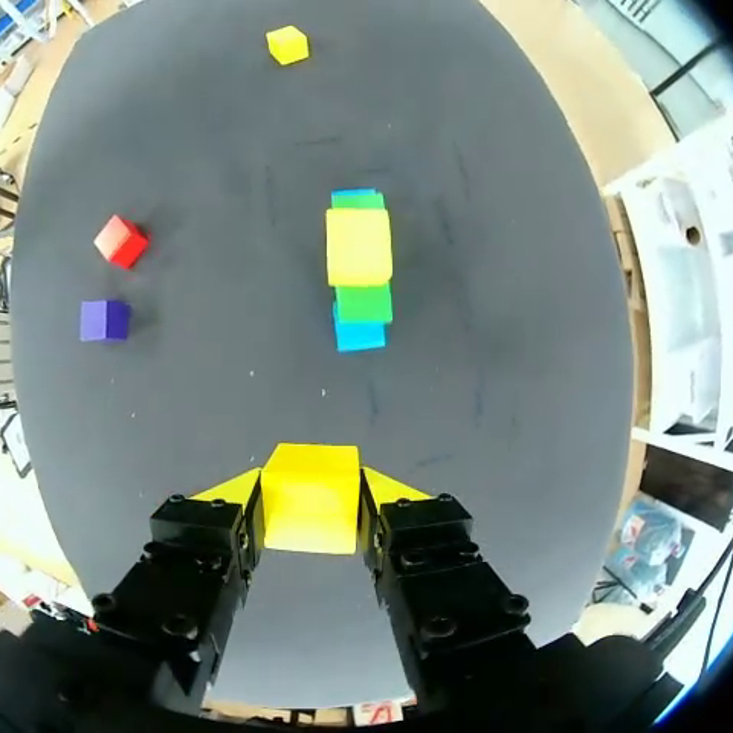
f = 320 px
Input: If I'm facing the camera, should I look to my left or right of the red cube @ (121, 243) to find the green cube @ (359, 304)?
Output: Left
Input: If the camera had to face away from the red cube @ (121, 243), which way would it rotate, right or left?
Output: Right
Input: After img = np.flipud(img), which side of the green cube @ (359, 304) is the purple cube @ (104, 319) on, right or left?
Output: Left
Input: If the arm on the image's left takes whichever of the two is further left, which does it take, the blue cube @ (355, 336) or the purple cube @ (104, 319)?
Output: The purple cube
